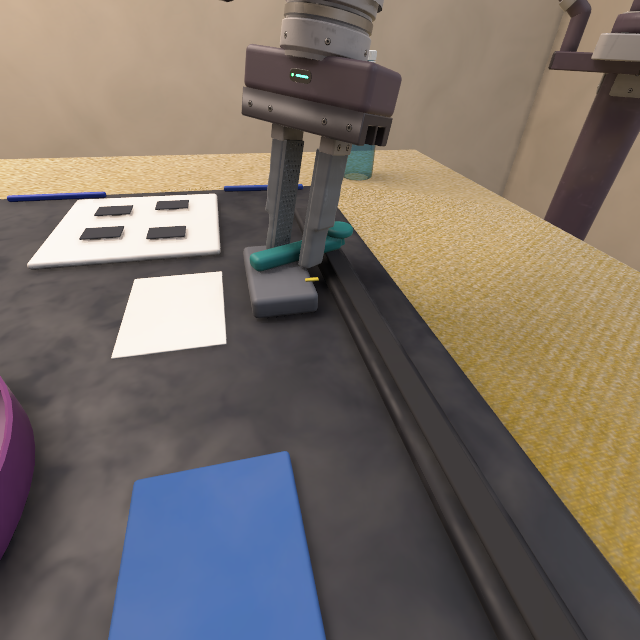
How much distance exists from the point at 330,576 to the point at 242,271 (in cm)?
27.2

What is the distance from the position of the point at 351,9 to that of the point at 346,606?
12.77 inches

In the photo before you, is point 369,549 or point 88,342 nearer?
point 369,549

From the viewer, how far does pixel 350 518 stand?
0.584ft

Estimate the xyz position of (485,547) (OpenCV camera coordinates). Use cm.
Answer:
(7.0, 9.6, 15.5)

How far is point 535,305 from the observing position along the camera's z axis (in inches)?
16.32

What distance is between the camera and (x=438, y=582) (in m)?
0.16

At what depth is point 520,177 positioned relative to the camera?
2.31 meters

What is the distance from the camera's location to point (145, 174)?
0.75 metres

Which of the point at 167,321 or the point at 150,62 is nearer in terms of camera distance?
the point at 167,321

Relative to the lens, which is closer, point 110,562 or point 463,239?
point 110,562

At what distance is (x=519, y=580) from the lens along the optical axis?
144 mm

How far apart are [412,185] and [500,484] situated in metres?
0.67

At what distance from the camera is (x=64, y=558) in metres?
0.16

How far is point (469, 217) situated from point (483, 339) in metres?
0.34

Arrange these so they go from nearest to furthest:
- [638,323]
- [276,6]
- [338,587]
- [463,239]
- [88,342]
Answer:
1. [338,587]
2. [88,342]
3. [638,323]
4. [463,239]
5. [276,6]

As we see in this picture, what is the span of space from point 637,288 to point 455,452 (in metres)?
0.43

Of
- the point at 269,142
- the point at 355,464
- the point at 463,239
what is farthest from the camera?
the point at 269,142

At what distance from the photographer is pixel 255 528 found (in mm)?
168

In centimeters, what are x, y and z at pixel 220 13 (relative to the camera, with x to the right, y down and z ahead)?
(-43.2, -133.1, 158.5)

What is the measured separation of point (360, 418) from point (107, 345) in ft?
0.63

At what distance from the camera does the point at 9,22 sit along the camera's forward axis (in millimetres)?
1452

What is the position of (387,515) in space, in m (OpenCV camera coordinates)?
(0.033, 0.096, 0.180)
